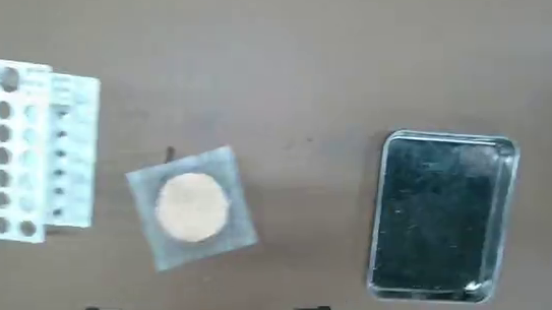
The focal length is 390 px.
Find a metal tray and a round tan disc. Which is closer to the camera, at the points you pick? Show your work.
Metal tray: at (445, 183), depth: about 60.0 cm
Round tan disc: at (192, 205), depth: about 46.4 cm
Compare the depths: 46.4 < 60.0
Closer: round tan disc
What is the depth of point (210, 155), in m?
0.456
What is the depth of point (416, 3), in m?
0.555
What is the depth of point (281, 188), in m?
0.594
